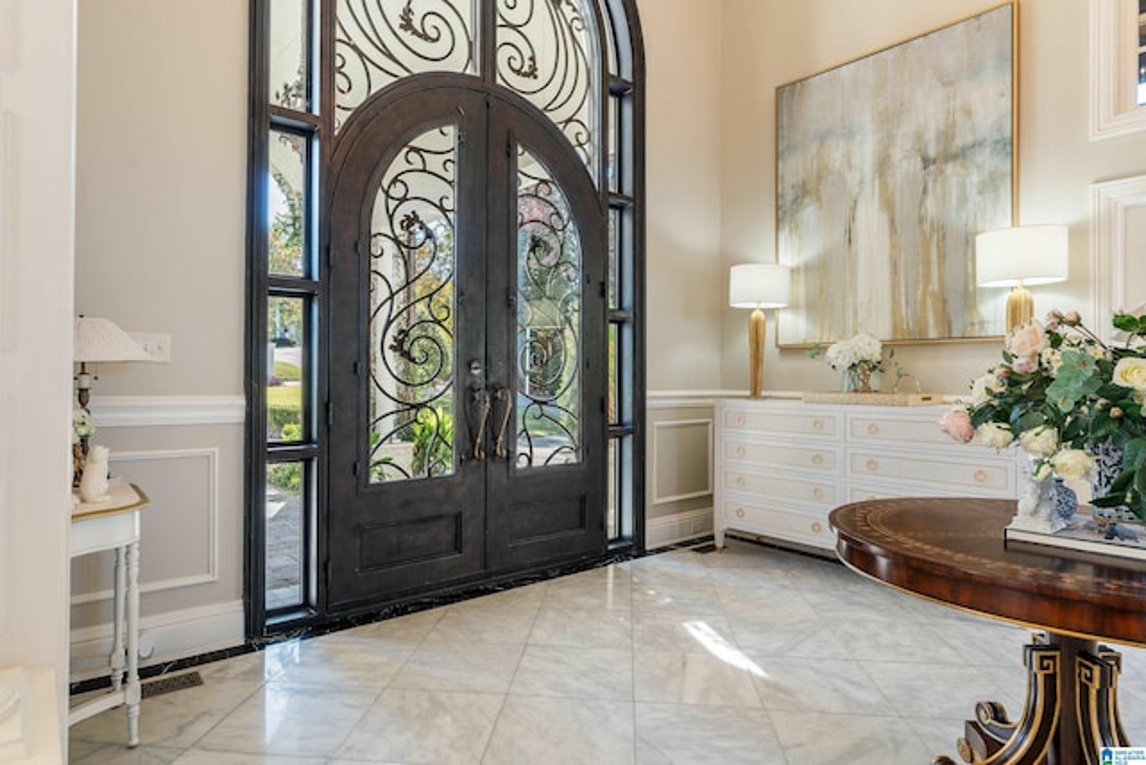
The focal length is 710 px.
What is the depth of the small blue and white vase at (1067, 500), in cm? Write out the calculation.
Opposite edges: (1063, 479), (1066, 521)
Real span ≈ 9.4 cm
Apparent span = √((1066 − 1063)² + (521 − 479)²) = 42 px
Distance from the camera = focal length × real span ÷ apparent span = 710 × 9.4 ÷ 42 = 158.9 cm
